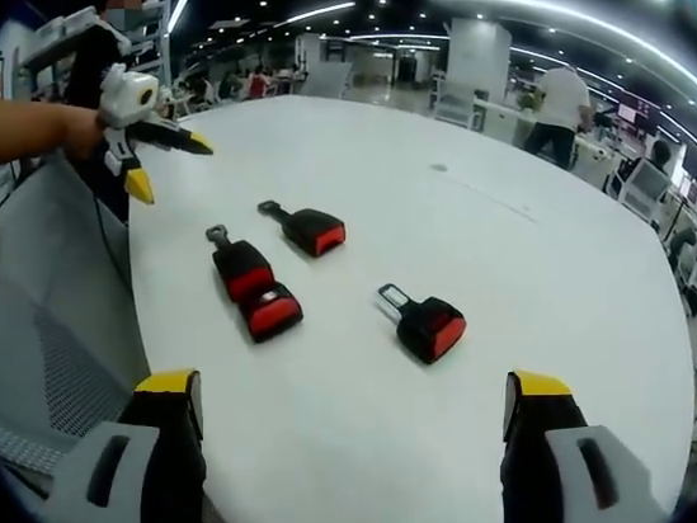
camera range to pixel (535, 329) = 25.7 centimetres.
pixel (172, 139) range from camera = 29.6 centimetres.
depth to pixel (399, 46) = 417.0 centimetres.
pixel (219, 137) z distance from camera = 80.0 centimetres.
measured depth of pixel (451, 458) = 15.7 centimetres.
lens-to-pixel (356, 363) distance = 22.7 centimetres.
